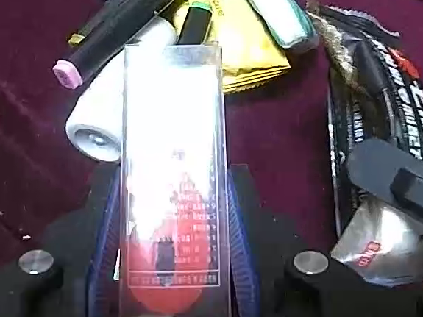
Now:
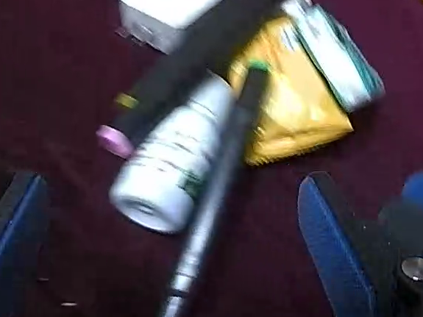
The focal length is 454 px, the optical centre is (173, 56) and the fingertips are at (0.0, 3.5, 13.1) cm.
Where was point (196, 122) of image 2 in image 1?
[141, 59]
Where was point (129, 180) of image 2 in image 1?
[79, 112]
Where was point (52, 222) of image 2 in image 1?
[5, 153]
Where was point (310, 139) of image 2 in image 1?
[250, 76]
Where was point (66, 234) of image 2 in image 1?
[17, 164]
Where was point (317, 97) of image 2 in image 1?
[256, 37]
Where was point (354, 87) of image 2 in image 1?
[292, 29]
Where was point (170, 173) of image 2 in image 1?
[118, 105]
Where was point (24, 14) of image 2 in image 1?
out of view
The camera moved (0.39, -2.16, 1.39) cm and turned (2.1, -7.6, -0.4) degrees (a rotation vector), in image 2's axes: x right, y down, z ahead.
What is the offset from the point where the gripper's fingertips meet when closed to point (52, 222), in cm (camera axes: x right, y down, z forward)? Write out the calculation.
Same point in image 1: (5, 153)
Lens distortion: too large to triangulate
Estimated depth ≈ 19.2 cm
Right of the camera ≈ -5.5 cm
Down from the camera ≈ 7.6 cm
From the fingertips = (right, down, depth) − fingertips = (-5.5, 7.6, 19.2) − (0.0, 3.5, 13.1) = (-5.5, 4.1, 6.1) cm
Would the fingertips close on that exact spot? no
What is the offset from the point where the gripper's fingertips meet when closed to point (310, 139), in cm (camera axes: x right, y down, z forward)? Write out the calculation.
Same point in image 1: (250, 76)
Lens distortion: small
Without the rotation = (250, 76) rotated by (-2.1, 7.6, 0.4) degrees = (314, 94)
Parallax in y = 94 − 139 = -45 px
Pixels from centre = 94 − 56 = 38 px
Depth = (focal length × move down − pixels from centre × move ahead) ÷ parallax = (454 × (-2.16) − 38 × 1.39) ÷ (-45) = (-980.64 − 52.82) ÷ (-45) = -1033.46 ÷ (-45) = 23.0 cm
Right of the camera ≈ 7.3 cm
Down from the camera ≈ 4.4 cm
From the fingertips = (right, down, depth) − fingertips = (7.3, 4.4, 23.0) − (0.0, 3.5, 13.1) = (7.3, 0.9, 9.9) cm
Would the fingertips close on that exact spot? no
